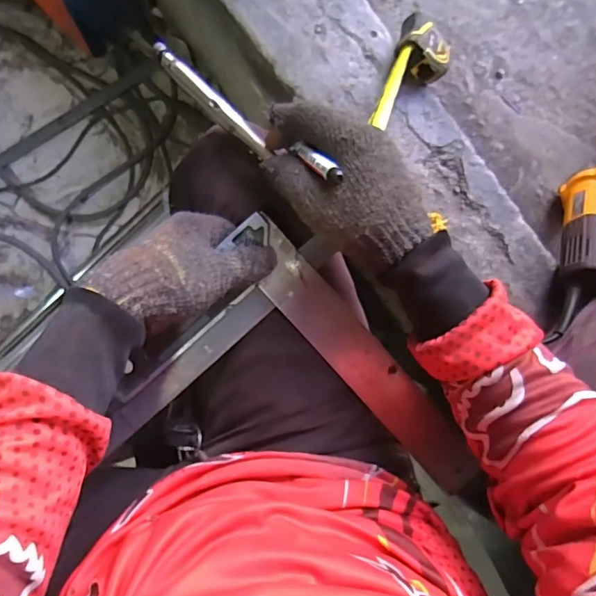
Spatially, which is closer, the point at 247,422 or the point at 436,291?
the point at 436,291

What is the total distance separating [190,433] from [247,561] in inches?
6.84

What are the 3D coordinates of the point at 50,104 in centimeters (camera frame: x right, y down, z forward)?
(-46.0, -35.9, 87.8)

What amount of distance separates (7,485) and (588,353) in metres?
0.45

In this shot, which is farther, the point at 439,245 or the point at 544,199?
the point at 544,199

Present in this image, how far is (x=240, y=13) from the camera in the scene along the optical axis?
1.799ft

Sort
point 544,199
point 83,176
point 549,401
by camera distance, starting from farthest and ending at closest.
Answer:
1. point 83,176
2. point 544,199
3. point 549,401

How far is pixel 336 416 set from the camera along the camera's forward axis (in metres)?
0.40

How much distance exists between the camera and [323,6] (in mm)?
557

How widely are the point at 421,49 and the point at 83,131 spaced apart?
0.65 metres

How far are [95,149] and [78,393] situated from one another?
0.75 m

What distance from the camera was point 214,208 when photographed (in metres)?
0.40

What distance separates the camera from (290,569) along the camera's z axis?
0.29 meters

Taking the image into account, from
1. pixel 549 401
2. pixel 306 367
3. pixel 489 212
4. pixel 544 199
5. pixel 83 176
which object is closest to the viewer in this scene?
pixel 549 401

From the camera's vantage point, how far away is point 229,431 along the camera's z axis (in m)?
0.42

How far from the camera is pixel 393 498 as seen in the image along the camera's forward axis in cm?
38.3

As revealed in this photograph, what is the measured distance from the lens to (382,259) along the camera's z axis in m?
0.32

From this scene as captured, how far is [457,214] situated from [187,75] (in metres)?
0.35

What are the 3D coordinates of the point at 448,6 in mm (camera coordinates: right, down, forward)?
(219, -424, 683)

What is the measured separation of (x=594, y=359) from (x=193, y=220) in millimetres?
360

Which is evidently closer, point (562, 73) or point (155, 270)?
point (155, 270)

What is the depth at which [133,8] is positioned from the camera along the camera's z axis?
32.28 inches

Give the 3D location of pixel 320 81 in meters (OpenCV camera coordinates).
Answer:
(0.027, -0.256, 0.558)
